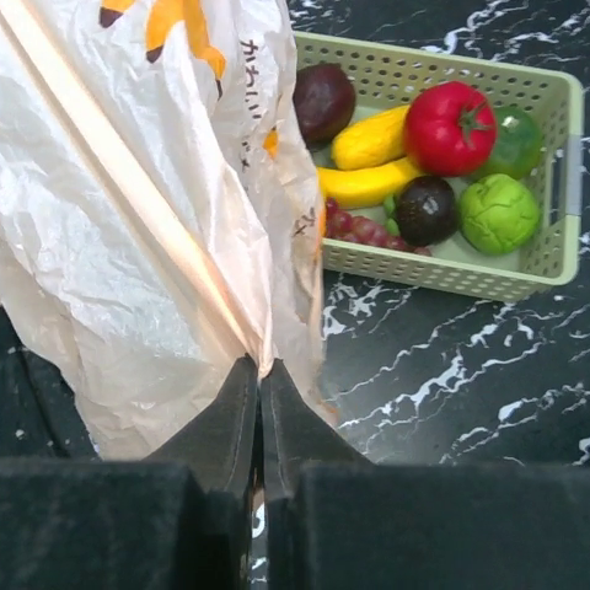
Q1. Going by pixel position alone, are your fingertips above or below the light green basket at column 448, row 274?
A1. below

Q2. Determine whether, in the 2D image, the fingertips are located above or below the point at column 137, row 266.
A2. below

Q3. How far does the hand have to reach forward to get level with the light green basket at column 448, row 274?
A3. roughly 22.6 cm

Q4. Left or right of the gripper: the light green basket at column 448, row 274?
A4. right

